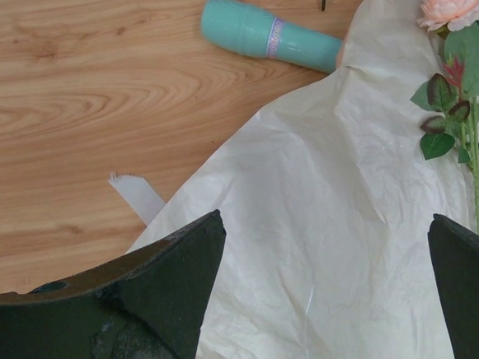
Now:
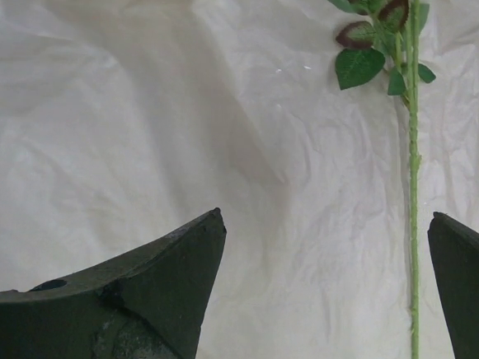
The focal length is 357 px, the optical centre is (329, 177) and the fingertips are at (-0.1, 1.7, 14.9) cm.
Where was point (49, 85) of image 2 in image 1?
[267, 154]
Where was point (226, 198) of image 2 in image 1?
[350, 230]
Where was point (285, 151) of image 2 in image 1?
[387, 201]
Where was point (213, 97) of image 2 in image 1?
[345, 164]
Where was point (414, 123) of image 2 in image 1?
[477, 183]
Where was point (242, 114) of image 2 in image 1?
[360, 175]
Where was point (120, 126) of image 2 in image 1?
[297, 179]
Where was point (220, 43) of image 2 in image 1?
[348, 131]
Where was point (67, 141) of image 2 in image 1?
[266, 187]
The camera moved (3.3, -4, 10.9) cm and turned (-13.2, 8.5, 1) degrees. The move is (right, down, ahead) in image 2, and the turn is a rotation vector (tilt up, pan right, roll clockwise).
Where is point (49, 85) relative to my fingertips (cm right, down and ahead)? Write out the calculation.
In image 1: (267, 154)
Lens distortion: small
Without the rotation = (267, 154) rotated by (13.2, -8.5, -1) degrees = (205, 68)
Shift in x = 205 - 49 = 156 px
Pixels from centre = 205 - 329 = -124 px
Depth = (focal length * move right - pixels from centre * move ahead) / shift = (357 * 3.3 - (-124) * 10.9) / 156 = (1178.1 - (-1351.6)) / 156 = 2529.7 / 156 = 16.2 cm
Right of the camera ~ -12.9 cm
Down from the camera ~ -4.2 cm
From the fingertips = (right, down, depth) - fingertips = (-12.9, -4.2, 16.2) - (-0.1, 1.7, 14.9) = (-12.8, -5.9, 1.3) cm
Would the fingertips close on that exact spot? no
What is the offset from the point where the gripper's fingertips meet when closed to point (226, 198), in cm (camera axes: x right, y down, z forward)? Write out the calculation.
In image 1: (350, 230)
Lens distortion: small
Without the rotation = (350, 230) rotated by (13.2, -8.5, -1) degrees = (297, 147)
Shift in x = 297 - 226 = 71 px
Pixels from centre = 297 - 329 = -32 px
Depth = (focal length * move right - pixels from centre * move ahead) / shift = (357 * 3.3 - (-32) * 10.9) / 71 = (1178.1 - (-348.8)) / 71 = 1526.9 / 71 = 21.5 cm
Right of the camera = (x - centre x) * depth / focal length = (226 - 329) * 21.5 / 357 = -6.2 cm
Down from the camera = (y - centre y) * depth / focal length = (198 - 177) * 21.5 / 357 = 1.3 cm
From the fingertips = (right, down, depth) - fingertips = (-6.2, 1.3, 21.5) - (-0.1, 1.7, 14.9) = (-6.1, -0.4, 6.6) cm
Would the fingertips close on that exact spot? no
